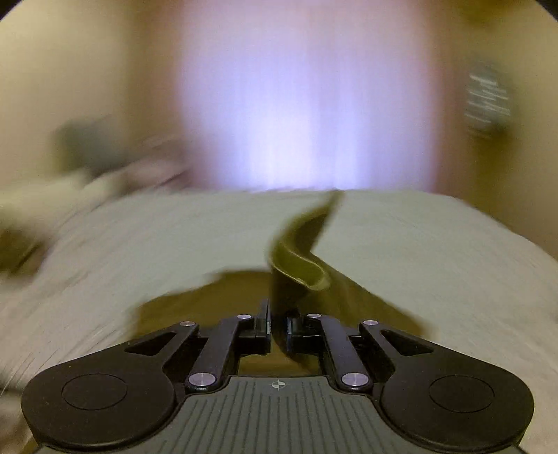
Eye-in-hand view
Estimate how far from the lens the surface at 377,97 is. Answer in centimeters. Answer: 152.9 cm
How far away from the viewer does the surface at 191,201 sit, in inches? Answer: 42.2 in
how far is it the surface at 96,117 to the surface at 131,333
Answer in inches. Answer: 66.9 in
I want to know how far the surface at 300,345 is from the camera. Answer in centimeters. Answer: 9.5 cm
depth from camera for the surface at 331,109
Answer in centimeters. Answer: 160.6 cm
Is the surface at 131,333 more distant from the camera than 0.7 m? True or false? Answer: False
